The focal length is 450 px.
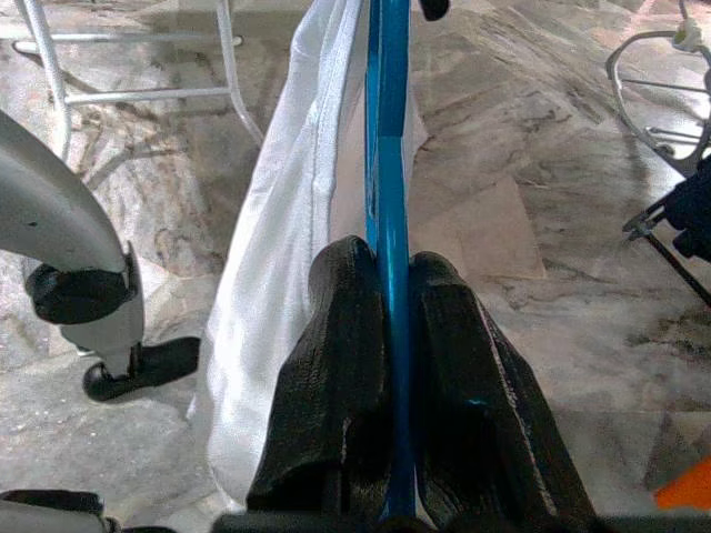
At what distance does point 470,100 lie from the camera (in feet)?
4.36

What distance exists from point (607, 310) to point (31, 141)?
1050 mm

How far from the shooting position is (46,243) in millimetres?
363

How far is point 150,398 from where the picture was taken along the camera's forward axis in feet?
2.35

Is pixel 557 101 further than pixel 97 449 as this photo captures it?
Yes

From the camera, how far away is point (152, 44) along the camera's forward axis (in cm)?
120.6

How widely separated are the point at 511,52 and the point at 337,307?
5.659ft

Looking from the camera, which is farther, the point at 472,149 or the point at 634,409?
the point at 472,149

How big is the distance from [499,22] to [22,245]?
174.9 centimetres

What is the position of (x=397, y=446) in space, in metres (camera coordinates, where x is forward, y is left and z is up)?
(0.067, -0.007, -0.028)

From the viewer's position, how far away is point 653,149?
4.336 feet

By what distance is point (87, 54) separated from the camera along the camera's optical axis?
1141mm

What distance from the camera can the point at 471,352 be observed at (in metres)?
0.06

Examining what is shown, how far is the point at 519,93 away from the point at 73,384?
1.39 m

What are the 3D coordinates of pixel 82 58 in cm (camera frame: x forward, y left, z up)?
(113.2, 68.3, 51.6)

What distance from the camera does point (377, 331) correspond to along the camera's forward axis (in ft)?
0.21

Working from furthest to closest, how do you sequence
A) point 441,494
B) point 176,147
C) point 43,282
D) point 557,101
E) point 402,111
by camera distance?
point 557,101 > point 176,147 > point 43,282 > point 402,111 > point 441,494

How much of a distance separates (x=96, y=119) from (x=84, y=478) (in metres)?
0.77

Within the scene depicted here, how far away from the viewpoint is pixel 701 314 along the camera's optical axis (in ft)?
3.37

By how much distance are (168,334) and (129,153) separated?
0.45m

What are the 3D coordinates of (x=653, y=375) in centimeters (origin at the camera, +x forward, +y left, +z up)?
(91.6, -61.5, -23.2)

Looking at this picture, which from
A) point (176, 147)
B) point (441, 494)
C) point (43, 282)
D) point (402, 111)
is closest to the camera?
point (441, 494)
